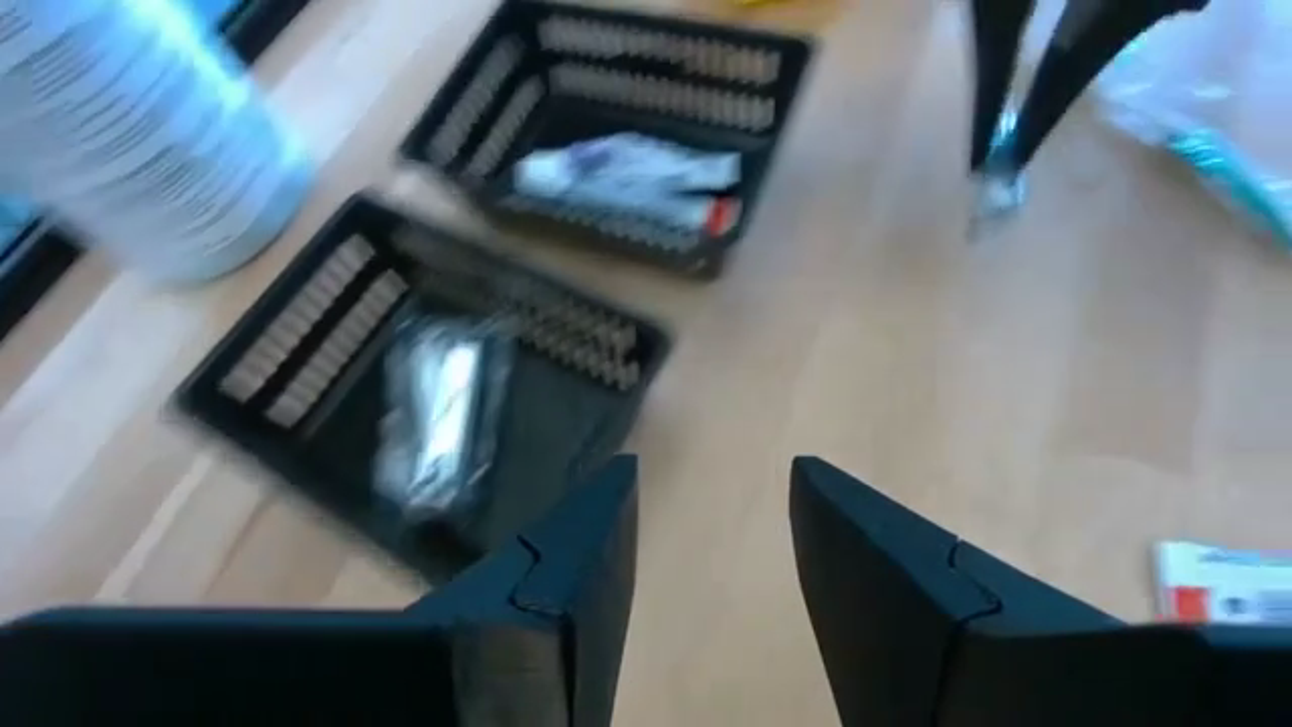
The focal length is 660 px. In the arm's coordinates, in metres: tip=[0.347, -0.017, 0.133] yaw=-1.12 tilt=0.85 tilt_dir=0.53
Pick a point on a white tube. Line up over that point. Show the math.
White tube: at (628, 172)
Going straight down, the gripper lands at: (717, 612)
Offset right in the picture ≈ -0.032 m
Offset up in the picture ≈ 0.190 m
Picture right, in the arm's axes = (cos(yaw), sin(yaw)) = (cos(-1.12), sin(-1.12)) = (0.436, -0.900)
Picture up, in the arm's axes = (-sin(yaw), cos(yaw)) = (0.900, 0.436)
Move = offset right · picture right + offset up · picture up = -0.032 · (0.436, -0.900) + 0.190 · (0.900, 0.436) = (0.157, 0.112) m
Target = tip + move = (0.347, -0.017) + (0.157, 0.112) = (0.504, 0.095) m
Distance to move = √(0.157² + 0.112²) = 0.193 m
Already lined up (within 0.02 m)? 0.193 ≥ 0.02, so no
